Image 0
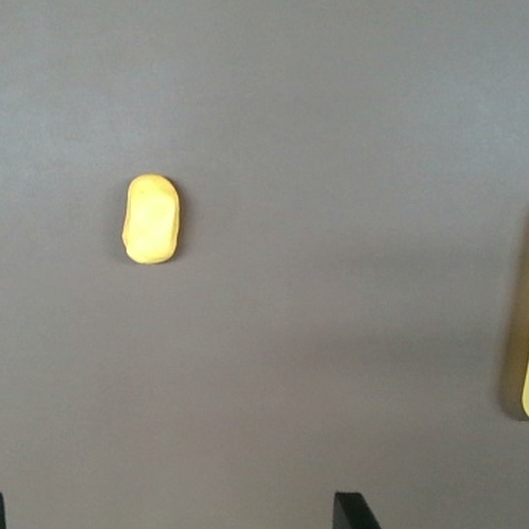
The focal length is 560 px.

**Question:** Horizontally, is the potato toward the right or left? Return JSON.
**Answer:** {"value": "left"}

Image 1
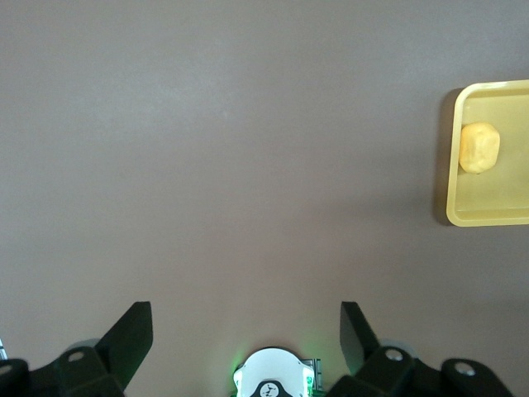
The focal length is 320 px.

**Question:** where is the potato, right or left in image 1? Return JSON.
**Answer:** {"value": "right"}

